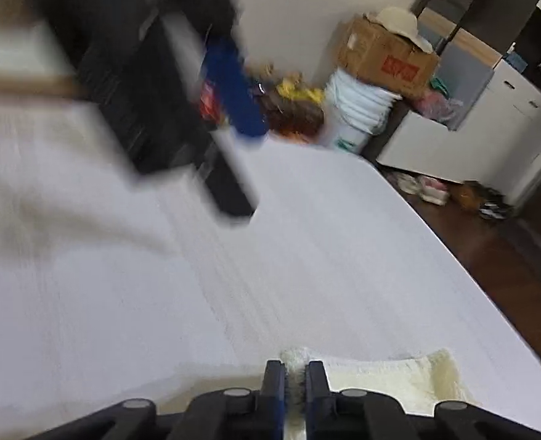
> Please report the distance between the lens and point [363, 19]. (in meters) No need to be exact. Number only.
1.78
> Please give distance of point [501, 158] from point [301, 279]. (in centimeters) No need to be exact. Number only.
287
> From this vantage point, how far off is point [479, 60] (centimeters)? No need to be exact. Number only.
207
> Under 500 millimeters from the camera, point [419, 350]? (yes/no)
Yes.
